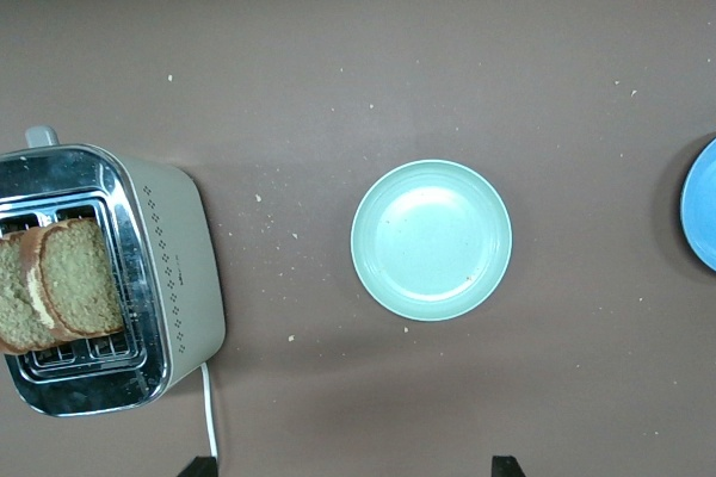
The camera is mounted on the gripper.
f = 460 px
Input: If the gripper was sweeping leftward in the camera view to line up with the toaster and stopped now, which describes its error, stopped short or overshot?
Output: Stopped short
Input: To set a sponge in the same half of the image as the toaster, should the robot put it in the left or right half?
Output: Left
